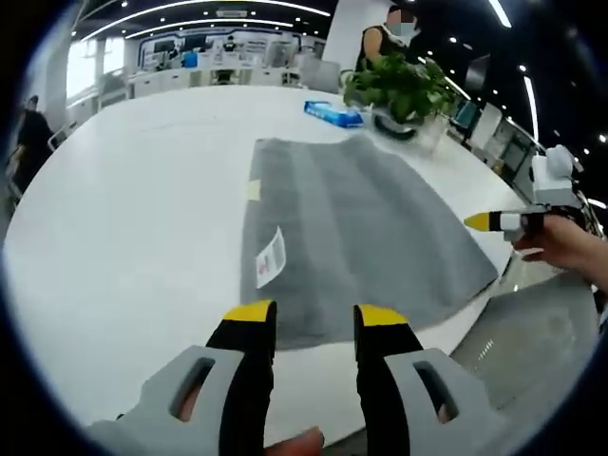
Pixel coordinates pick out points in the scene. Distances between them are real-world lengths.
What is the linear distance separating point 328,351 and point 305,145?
0.35m

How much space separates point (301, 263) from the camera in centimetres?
18.4

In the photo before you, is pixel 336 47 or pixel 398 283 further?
pixel 336 47

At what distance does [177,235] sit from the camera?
0.17 meters

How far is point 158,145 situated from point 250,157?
0.661 ft

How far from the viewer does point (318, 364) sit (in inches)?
4.78

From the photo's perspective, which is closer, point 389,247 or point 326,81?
point 389,247

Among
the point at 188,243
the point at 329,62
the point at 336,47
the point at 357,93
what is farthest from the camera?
the point at 336,47

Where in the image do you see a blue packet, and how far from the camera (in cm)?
(333, 111), 52.6 cm

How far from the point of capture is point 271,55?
2401 mm

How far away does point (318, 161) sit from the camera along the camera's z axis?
0.33 meters

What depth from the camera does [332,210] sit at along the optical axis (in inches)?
9.79

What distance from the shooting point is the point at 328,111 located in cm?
53.0

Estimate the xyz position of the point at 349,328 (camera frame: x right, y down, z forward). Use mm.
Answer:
(30, 90, 147)

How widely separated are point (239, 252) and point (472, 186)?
2.350 feet

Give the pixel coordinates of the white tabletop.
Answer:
(124, 218)

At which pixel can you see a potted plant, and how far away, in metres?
(399, 87), 0.456 metres

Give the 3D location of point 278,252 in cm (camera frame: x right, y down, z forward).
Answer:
(-2.7, 2.6, 15.5)

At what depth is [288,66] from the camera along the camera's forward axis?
2.58 meters

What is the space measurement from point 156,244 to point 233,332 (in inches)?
5.90

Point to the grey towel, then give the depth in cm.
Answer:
(351,237), 22.3 cm

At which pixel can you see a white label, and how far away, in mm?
[270, 257], 165 mm
